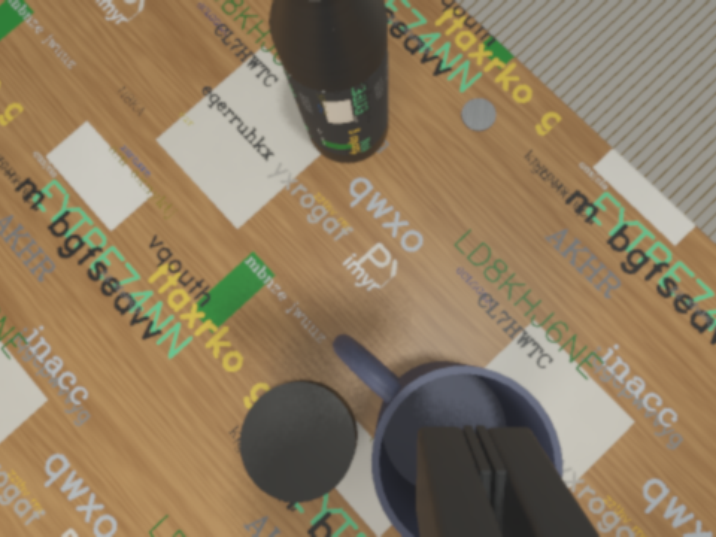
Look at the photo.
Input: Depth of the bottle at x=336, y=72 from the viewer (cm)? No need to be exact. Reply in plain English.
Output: 22 cm, roughly.
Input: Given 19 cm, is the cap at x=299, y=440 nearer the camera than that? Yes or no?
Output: No.
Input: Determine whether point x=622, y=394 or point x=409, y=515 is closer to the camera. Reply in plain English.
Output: Looks like point x=409, y=515.
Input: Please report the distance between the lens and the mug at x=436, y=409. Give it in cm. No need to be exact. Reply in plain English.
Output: Roughly 30 cm from the viewpoint.
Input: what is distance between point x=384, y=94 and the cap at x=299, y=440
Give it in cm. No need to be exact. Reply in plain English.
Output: About 18 cm, straight-line.
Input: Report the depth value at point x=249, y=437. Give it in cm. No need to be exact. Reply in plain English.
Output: Estimated at 29 cm.
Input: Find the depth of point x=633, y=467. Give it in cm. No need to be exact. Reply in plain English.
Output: 29 cm, roughly.
